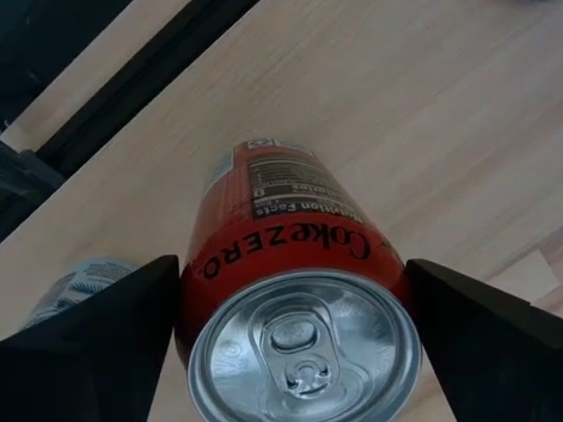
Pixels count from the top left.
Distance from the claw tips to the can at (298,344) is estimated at 2.4 centimeters.
